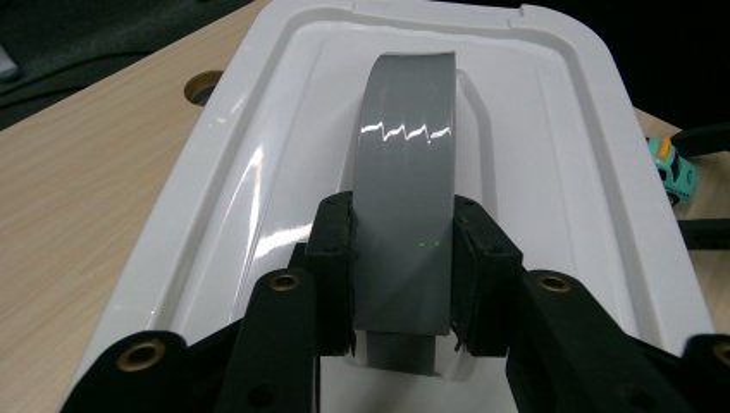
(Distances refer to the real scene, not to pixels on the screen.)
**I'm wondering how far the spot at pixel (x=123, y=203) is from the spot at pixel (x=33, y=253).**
6.2 cm

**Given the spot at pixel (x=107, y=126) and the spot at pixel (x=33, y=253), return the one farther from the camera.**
the spot at pixel (x=107, y=126)

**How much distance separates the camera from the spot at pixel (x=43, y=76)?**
127.7 cm

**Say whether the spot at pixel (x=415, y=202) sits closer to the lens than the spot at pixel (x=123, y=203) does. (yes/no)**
yes

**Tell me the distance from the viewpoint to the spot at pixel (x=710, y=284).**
25.2 cm

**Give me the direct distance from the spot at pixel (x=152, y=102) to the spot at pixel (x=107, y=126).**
4.2 cm

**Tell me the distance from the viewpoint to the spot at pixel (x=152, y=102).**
33.4 cm

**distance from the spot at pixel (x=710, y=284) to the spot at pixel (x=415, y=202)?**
27.6 cm

